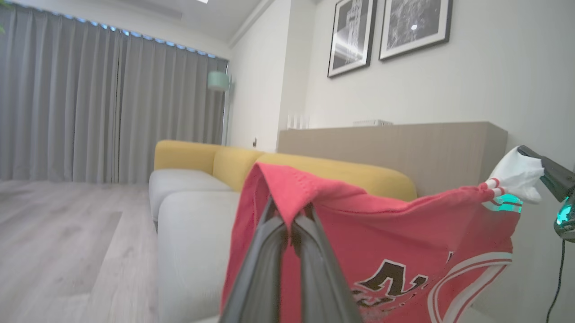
Operator: which is deeper the point at (460, 139) or the point at (451, 112)
Robot: The point at (451, 112), I'd say.
Operator: which is deeper the point at (291, 100) or the point at (247, 69)
Robot: The point at (247, 69), I'd say.
Operator: which is deeper the point at (270, 98) or the point at (181, 150)
Robot: The point at (181, 150), I'd say.
Operator: In this photo, does the point at (144, 191) lie less than 2 m from the point the shot was taken from? Reply YES or NO.
Robot: NO
Operator: Let me check the distance from the point at (451, 112) to the point at (247, 69).
Robot: I'd say 2.37 m.
